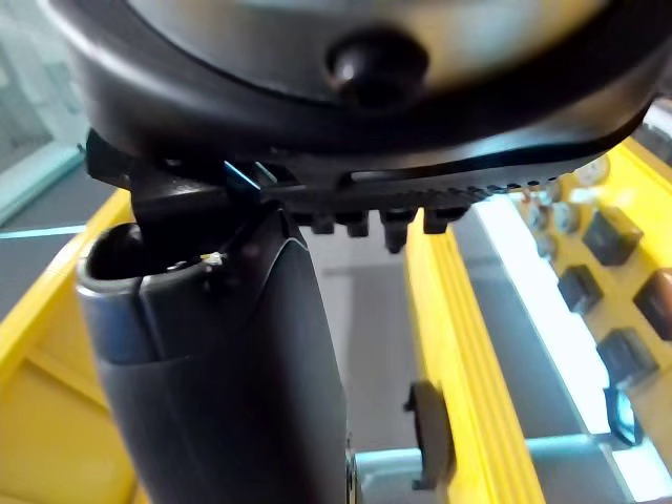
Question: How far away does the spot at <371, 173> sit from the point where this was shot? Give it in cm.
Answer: 7.1 centimeters

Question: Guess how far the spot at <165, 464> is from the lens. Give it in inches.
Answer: 2.6 inches

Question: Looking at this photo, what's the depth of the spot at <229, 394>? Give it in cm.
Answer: 6.2 centimeters

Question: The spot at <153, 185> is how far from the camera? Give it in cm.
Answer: 6.7 centimeters

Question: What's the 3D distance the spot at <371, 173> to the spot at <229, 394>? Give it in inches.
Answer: 2.2 inches

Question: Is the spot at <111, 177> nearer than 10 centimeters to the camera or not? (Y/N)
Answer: Y

